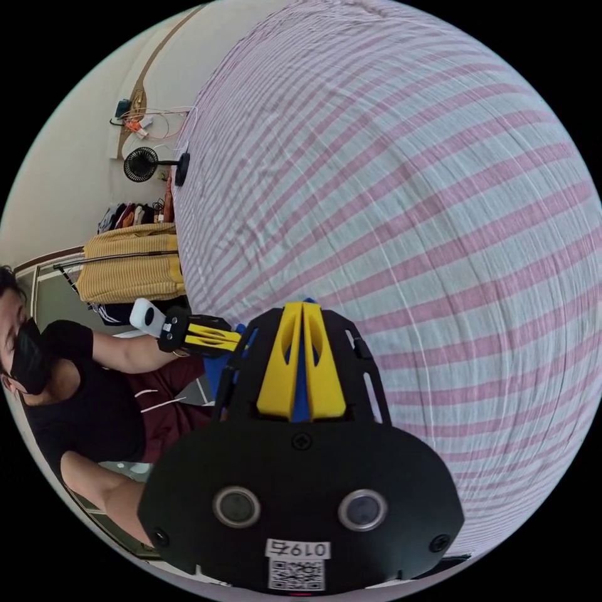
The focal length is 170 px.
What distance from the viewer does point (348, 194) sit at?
0.158 metres

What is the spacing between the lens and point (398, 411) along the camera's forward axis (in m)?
0.146

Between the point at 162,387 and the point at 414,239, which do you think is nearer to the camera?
the point at 414,239

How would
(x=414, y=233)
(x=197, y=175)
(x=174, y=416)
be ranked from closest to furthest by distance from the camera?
(x=414, y=233) < (x=197, y=175) < (x=174, y=416)

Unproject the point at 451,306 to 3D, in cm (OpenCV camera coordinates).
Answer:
(11.9, 0.2, 11.0)

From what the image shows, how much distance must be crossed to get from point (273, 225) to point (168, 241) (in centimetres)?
125.7

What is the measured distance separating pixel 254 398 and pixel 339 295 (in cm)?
15.1

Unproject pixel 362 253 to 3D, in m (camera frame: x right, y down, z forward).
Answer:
(0.060, -0.051, 0.163)

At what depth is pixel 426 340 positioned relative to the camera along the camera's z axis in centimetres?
12.7

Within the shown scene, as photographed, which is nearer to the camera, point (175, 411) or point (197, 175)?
point (197, 175)

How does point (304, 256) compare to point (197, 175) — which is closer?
point (304, 256)

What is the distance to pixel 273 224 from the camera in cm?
24.7

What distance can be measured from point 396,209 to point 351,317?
11.6 cm

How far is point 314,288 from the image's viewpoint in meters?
0.215

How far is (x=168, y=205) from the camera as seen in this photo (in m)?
0.938

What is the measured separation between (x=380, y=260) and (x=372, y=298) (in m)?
0.037

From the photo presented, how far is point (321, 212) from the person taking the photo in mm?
186

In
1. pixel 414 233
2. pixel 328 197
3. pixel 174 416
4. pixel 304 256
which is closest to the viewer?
pixel 414 233

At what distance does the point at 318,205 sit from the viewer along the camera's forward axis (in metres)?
0.187

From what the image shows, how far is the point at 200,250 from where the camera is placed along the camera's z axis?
1.660 feet

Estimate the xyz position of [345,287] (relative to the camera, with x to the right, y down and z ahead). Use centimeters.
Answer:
(4.7, -1.9, 18.5)

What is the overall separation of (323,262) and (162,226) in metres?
1.443

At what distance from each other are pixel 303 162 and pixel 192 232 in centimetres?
58.0
